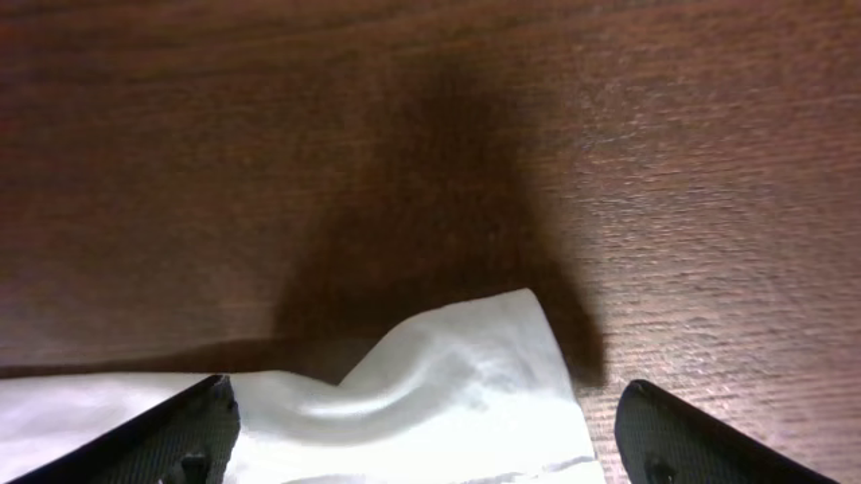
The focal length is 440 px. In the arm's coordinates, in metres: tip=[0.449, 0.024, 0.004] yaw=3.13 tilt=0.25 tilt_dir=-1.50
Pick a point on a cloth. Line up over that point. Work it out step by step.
Cloth: pixel (452, 409)
Where the gripper would land: (426, 385)
Gap right in the picture ≈ 0.006 m
Gap up in the picture ≈ -0.005 m
Picture right, in the arm's axes = (cos(yaw), sin(yaw)) = (cos(3.13), sin(3.13)) = (-1.000, 0.012)
Picture up, in the arm's axes = (-sin(yaw), cos(yaw)) = (-0.012, -1.000)
Move = gap right · picture right + gap up · picture up = 0.006 · (-1.000, 0.012) + (-0.005) · (-0.012, -1.000) = (-0.006, 0.005) m
Goal = tip + move = (0.449, 0.024) + (-0.006, 0.005) = (0.443, 0.029) m
Distance to move = √((-0.006)² + 0.005²) = 0.008 m
Lined up before moving (within 0.02 m)? 0.008 < 0.02, so yes
